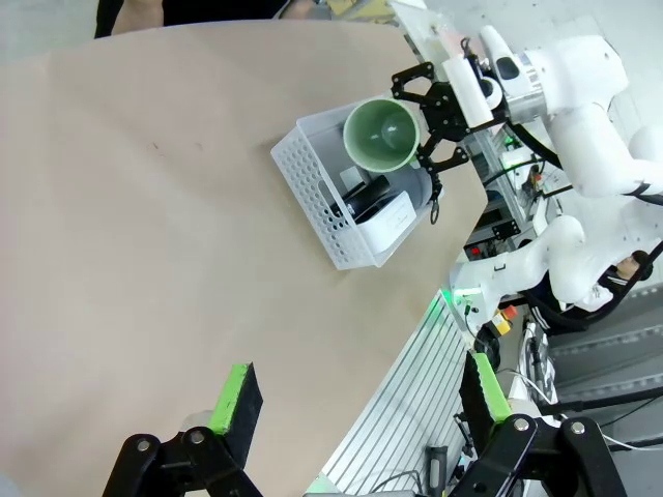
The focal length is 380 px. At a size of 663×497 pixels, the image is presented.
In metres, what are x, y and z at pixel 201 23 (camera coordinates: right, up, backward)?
(-0.191, 0.339, -0.457)

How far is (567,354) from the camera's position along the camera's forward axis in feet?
7.801

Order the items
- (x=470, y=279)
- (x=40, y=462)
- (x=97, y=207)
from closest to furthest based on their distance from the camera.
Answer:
(x=40, y=462), (x=97, y=207), (x=470, y=279)

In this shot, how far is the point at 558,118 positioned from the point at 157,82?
0.500 meters

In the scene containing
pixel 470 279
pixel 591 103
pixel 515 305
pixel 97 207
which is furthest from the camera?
pixel 515 305

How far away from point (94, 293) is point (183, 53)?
331 mm

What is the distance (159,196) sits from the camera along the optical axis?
0.367 metres

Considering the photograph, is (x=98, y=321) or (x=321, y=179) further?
(x=321, y=179)

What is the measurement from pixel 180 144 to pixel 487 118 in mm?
336

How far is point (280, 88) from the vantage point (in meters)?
0.540

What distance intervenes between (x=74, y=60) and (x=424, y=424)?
0.952 meters

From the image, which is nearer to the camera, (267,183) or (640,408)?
(267,183)

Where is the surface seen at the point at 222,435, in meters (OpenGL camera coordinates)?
(-0.031, -0.051, -0.094)

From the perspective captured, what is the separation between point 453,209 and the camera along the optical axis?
33.59 inches

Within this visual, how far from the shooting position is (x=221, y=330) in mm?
384

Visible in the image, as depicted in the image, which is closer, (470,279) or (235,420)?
(235,420)

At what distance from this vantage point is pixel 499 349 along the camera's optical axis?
114.7 centimetres

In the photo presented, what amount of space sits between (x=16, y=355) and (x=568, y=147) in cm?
63.1

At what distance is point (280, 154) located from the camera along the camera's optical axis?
48.4 cm

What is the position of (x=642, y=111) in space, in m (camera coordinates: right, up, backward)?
(2.389, 1.100, -2.018)

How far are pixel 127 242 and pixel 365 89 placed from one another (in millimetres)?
568

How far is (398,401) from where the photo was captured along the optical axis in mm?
771

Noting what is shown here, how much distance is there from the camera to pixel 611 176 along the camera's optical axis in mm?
365
